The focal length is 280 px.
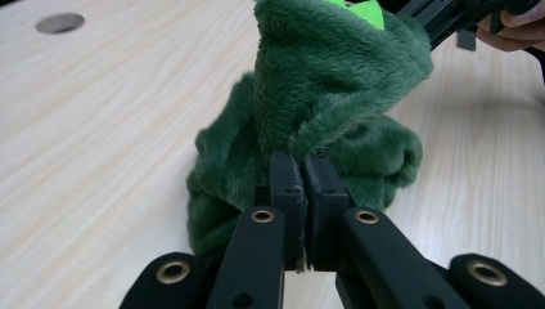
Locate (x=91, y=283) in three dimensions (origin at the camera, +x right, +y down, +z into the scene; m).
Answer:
(-0.102, 0.073, 0.156)

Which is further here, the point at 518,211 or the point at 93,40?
the point at 93,40

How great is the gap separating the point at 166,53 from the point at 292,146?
0.244m

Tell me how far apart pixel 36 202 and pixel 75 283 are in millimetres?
67

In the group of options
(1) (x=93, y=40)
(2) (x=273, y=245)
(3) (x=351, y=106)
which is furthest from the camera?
(1) (x=93, y=40)

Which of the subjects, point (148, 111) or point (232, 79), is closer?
point (148, 111)

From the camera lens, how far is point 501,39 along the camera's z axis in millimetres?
203

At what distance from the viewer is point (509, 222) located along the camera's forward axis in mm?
197

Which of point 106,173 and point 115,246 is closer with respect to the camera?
point 115,246

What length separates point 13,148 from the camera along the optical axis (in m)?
0.210

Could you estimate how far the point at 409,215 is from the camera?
0.195 metres

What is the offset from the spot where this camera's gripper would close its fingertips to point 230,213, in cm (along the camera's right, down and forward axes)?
(-3.4, 2.6, 4.8)

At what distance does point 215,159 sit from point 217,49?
0.196m

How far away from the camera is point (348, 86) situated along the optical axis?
0.334 ft

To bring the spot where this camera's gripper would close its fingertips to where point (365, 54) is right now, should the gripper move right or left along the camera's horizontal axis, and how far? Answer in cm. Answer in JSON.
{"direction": "right", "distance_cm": 2.9}

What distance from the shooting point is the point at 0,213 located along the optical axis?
0.585ft

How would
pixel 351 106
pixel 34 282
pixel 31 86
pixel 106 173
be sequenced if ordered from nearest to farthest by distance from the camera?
pixel 351 106 < pixel 34 282 < pixel 106 173 < pixel 31 86

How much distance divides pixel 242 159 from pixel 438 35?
129 millimetres

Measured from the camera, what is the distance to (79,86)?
0.839 ft

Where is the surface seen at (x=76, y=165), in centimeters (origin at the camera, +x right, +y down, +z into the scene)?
(-14.4, 0.8, 20.3)

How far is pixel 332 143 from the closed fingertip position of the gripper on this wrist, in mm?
23

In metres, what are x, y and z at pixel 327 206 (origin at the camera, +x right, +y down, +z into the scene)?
(0.015, 0.015, 0.079)

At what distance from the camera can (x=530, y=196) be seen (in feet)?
0.696

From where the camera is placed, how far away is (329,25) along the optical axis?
0.096 m

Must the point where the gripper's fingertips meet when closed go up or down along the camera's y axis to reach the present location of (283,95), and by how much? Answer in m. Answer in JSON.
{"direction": "up", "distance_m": 0.031}

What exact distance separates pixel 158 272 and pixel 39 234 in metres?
0.168
